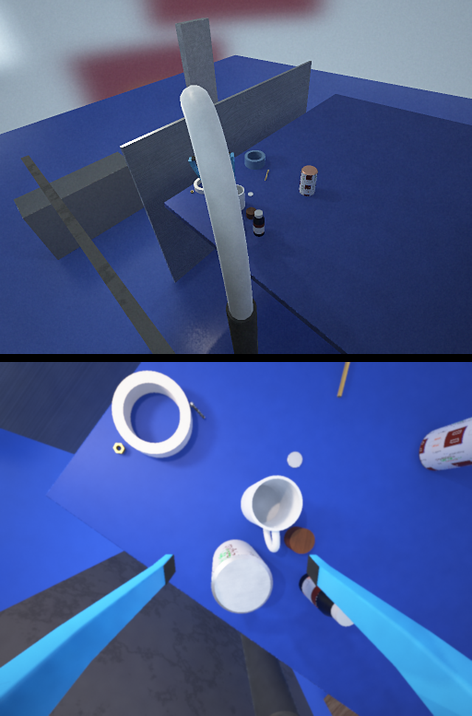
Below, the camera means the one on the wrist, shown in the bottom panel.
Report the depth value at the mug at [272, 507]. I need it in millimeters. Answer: Approx. 330 mm.
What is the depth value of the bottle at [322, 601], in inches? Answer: Approx. 11.2 in.
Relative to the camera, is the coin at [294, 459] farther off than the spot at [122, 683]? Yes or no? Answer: No.
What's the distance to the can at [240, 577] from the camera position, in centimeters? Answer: Approx. 23.4 cm.
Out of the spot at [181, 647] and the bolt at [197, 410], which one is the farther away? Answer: The spot at [181, 647].
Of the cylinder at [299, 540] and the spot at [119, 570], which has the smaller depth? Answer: The cylinder at [299, 540].
